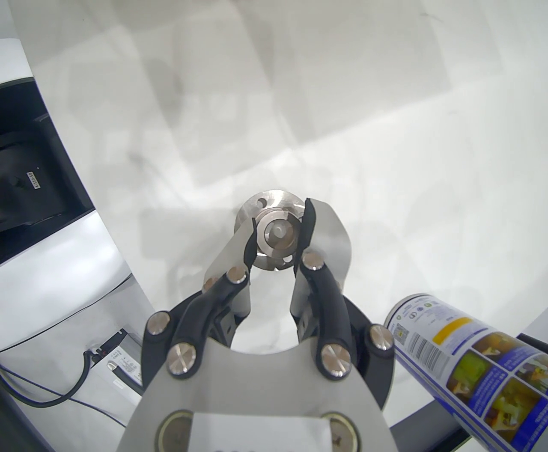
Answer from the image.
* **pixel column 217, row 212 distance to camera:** 0.149 meters.
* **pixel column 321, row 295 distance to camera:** 0.071 meters.
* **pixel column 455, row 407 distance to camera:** 0.106 meters.
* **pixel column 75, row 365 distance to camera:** 0.687 meters.
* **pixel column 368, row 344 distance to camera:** 0.063 meters.
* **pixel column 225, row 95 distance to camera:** 0.142 meters.
